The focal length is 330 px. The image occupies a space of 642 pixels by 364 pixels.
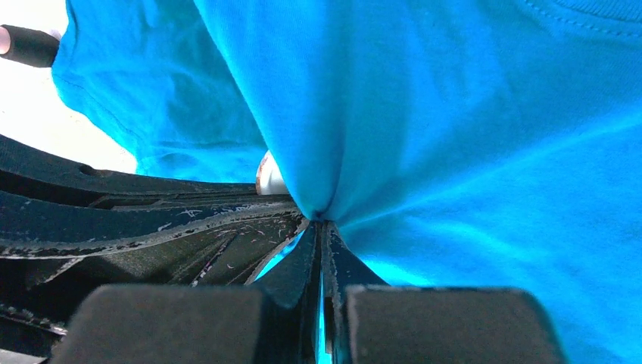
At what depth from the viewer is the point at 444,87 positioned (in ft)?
0.376

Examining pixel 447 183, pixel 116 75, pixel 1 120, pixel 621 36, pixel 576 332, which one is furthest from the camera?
pixel 1 120

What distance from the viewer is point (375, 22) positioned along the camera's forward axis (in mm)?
111

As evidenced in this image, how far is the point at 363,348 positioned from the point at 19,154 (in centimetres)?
11.8

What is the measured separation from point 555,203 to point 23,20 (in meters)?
0.291

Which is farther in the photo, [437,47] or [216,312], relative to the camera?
[437,47]

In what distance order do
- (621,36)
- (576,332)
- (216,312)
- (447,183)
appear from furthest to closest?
(576,332) > (447,183) > (621,36) > (216,312)

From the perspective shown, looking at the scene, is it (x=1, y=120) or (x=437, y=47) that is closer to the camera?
(x=437, y=47)

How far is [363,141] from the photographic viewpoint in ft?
0.427

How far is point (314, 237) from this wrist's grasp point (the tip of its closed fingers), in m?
0.031

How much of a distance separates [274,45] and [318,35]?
1.5 centimetres

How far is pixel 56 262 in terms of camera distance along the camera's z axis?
0.088 metres

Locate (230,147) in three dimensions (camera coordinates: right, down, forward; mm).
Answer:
(-49, -20, 170)

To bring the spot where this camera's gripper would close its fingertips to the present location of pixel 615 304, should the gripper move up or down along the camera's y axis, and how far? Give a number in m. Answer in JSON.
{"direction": "down", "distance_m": 0.031}

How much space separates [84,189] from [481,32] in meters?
0.134

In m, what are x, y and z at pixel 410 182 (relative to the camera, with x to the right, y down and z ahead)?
(0.035, -0.001, 0.131)

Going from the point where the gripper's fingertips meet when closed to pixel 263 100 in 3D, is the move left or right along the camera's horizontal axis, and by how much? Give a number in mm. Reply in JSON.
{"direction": "left", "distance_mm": 21}

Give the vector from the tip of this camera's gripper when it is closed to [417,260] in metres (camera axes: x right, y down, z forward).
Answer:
(0.046, 0.018, 0.009)

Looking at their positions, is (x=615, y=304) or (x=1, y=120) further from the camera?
(x=1, y=120)

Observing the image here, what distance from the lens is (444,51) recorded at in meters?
0.109

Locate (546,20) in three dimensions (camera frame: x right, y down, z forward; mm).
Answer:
(66, -49, 96)

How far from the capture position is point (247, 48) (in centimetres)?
11.0

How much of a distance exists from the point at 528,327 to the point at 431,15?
0.335 ft

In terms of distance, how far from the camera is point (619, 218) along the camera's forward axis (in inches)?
4.62

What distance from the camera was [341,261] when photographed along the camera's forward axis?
95 millimetres

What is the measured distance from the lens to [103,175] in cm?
11.2
